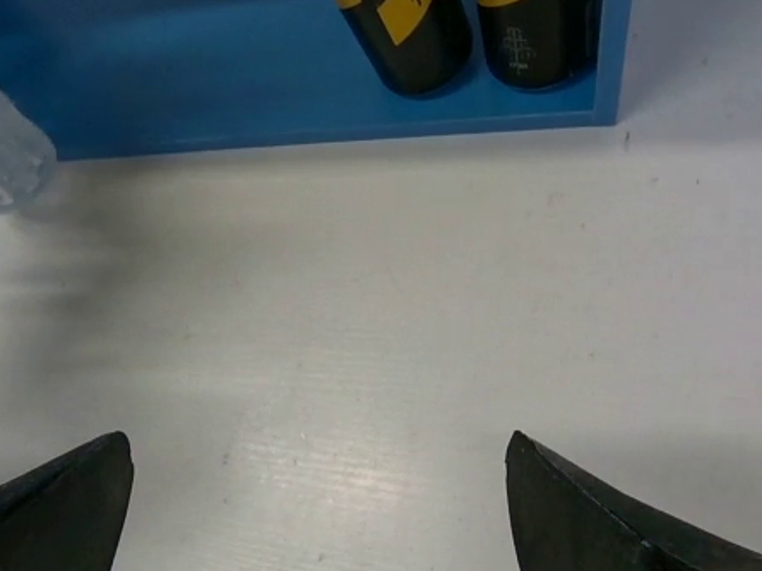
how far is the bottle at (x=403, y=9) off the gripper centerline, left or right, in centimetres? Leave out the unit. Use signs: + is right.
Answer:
+3.4
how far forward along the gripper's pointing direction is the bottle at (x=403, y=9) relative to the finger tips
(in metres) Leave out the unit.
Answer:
0.258
